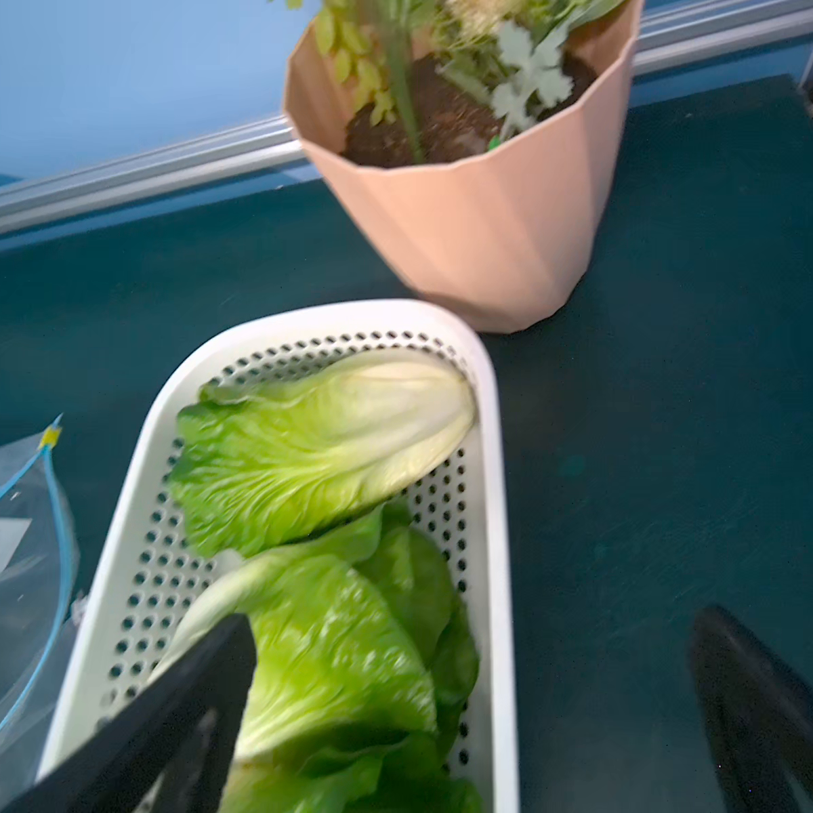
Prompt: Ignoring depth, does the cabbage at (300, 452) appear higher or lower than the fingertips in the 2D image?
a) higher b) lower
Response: a

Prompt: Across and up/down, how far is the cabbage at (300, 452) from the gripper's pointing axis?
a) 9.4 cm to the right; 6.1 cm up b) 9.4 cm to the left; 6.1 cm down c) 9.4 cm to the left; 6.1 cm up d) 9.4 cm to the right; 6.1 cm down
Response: b

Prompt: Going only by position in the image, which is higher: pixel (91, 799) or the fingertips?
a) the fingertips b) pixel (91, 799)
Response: a

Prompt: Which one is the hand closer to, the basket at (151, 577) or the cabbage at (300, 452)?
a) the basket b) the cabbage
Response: b

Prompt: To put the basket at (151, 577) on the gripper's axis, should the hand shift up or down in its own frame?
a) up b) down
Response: b

